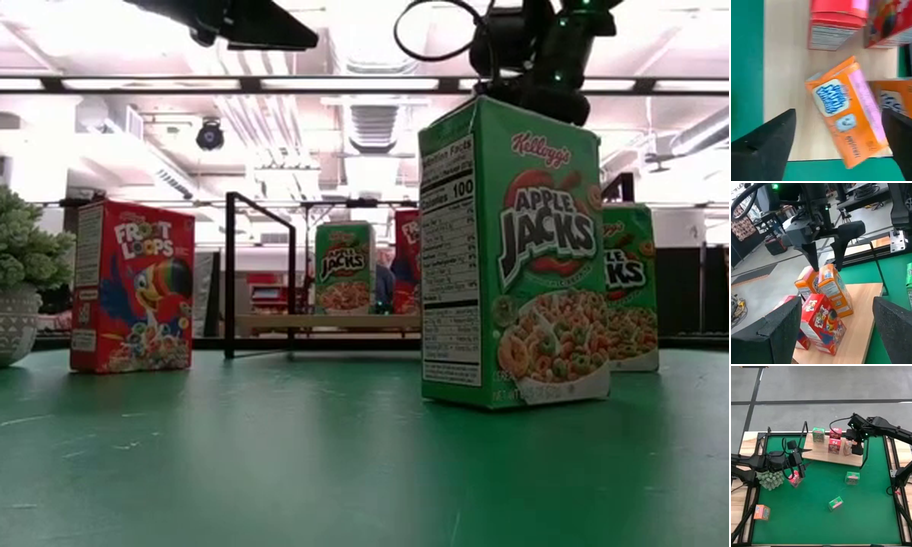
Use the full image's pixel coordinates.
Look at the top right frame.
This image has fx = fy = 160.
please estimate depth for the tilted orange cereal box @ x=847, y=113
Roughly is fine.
12 cm
